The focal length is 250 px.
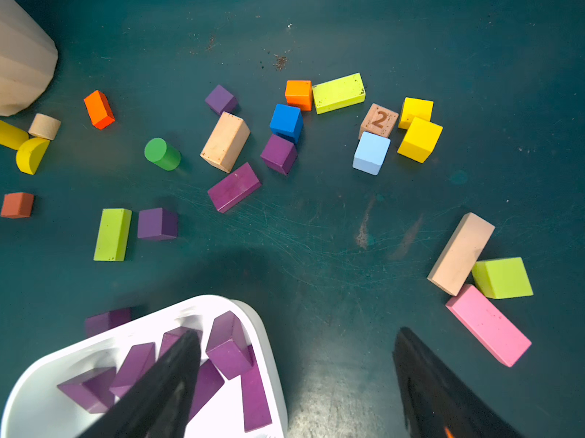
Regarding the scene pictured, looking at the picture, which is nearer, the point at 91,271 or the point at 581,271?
the point at 581,271

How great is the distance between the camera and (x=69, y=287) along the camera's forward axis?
309mm

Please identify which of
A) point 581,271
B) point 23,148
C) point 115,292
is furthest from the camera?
point 23,148

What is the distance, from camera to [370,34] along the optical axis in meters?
0.320

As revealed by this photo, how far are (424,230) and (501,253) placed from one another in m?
0.073

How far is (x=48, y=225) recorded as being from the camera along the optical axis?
33.2cm

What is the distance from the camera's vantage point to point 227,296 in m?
0.279

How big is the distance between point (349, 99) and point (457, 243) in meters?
0.187

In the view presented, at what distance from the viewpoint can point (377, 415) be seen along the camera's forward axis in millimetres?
238

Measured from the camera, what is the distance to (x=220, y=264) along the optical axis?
0.944 ft

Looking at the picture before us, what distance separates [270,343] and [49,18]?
0.628 m

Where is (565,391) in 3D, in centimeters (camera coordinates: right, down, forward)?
(23.8, 14.0, 22.3)

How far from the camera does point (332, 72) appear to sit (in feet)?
1.040

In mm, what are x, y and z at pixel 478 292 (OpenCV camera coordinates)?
(172, 64, 232)

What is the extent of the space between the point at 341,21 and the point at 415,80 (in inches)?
5.18

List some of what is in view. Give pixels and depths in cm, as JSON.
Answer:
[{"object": "pink block", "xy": [489, 325], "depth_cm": 22.7}, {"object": "bin", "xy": [39, 398], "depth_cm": 24.2}, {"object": "lone brick", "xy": [109, 320], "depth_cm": 26.9}]

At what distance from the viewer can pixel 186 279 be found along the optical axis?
0.951ft

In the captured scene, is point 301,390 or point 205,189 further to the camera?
point 205,189
